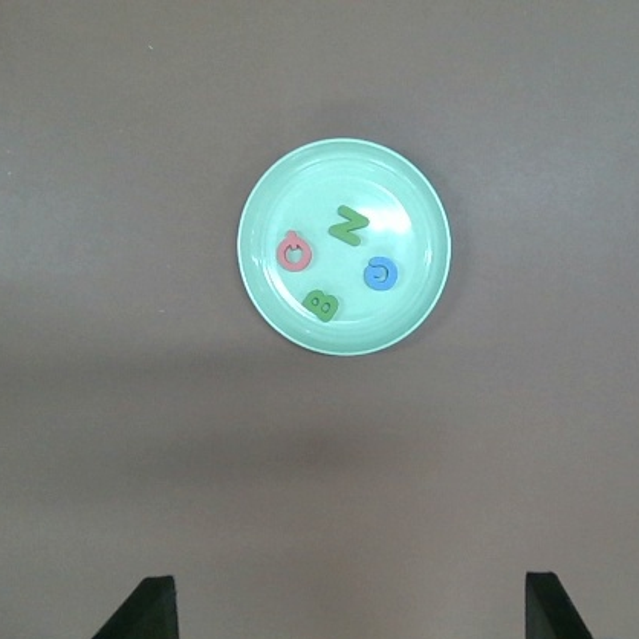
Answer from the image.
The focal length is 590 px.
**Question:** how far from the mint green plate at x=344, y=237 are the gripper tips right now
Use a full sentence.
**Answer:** The distance separating the mint green plate at x=344, y=237 from the fingertips is 44.5 cm.

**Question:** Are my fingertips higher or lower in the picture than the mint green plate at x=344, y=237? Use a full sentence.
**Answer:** In the picture, the fingertips appear lower than the mint green plate at x=344, y=237.

